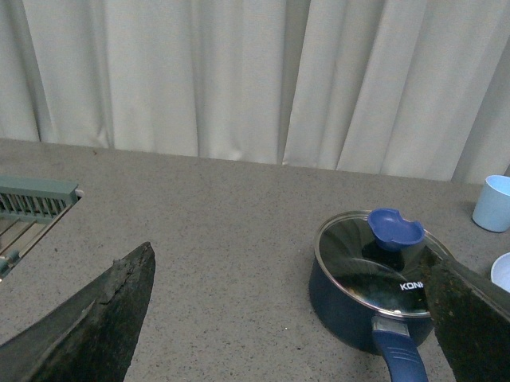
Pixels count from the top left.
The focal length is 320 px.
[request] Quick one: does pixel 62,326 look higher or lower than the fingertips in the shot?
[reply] lower
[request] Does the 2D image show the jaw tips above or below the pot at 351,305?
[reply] above
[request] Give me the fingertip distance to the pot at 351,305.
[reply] ~27.3 centimetres
